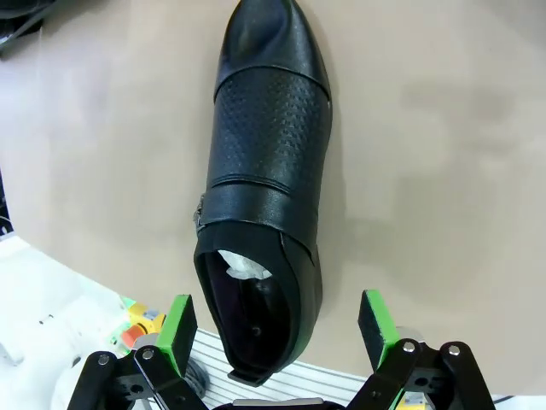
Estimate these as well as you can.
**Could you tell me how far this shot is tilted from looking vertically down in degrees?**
28

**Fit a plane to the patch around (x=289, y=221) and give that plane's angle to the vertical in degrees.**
27

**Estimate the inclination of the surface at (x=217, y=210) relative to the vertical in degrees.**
54

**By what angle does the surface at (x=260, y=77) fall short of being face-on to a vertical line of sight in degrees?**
21

